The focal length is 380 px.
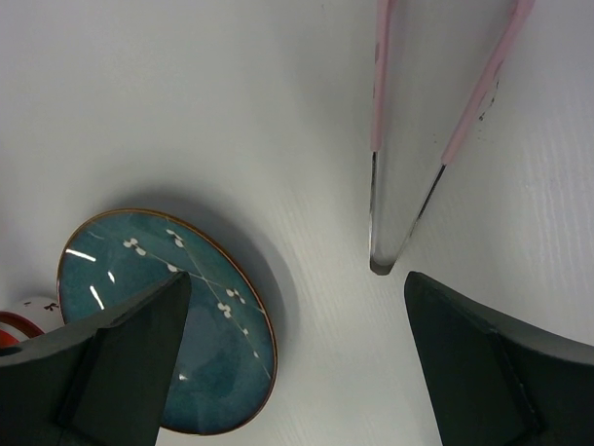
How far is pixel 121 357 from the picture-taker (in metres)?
0.092

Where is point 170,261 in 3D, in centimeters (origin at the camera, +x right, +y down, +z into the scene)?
(-10.3, 3.1, 31.1)

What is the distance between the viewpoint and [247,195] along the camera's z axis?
11.14 inches

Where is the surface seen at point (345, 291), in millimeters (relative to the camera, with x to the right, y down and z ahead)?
(36, 51, 281)

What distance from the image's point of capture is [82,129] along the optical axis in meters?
0.314

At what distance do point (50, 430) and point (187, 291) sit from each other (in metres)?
0.083

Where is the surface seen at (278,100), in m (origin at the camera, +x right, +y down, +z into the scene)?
(-0.013, -0.081, 0.255)

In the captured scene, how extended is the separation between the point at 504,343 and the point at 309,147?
19.7 cm

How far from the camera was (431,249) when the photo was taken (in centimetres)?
25.1

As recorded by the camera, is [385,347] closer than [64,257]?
Yes

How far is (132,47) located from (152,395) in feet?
0.839

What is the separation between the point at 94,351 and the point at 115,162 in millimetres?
266

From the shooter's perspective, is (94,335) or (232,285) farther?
(232,285)

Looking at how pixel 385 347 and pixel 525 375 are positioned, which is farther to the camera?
pixel 385 347

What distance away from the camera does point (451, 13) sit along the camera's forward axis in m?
0.209

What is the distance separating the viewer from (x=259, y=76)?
0.834ft

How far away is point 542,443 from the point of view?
6.8 centimetres

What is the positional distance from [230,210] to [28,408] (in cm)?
23.4

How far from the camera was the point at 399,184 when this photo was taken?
24.5 cm

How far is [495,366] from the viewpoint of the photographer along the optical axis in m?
0.081

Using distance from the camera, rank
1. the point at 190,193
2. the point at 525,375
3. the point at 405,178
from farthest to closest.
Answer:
1. the point at 190,193
2. the point at 405,178
3. the point at 525,375

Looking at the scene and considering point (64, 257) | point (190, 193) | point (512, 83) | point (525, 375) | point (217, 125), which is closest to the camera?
point (525, 375)

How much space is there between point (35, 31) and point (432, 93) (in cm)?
30.4
